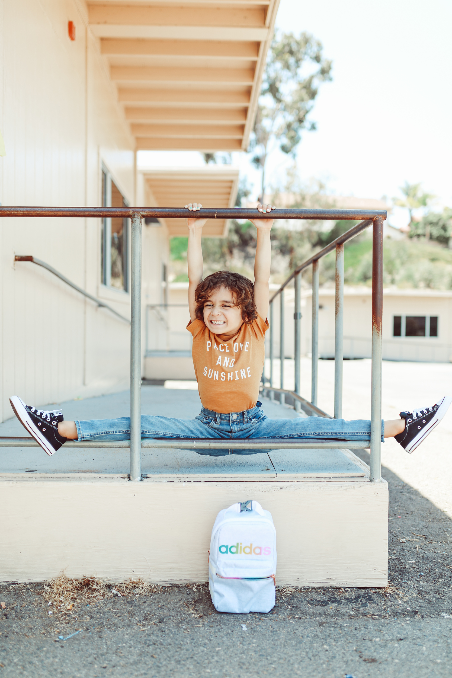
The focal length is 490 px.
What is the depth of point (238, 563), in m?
1.73
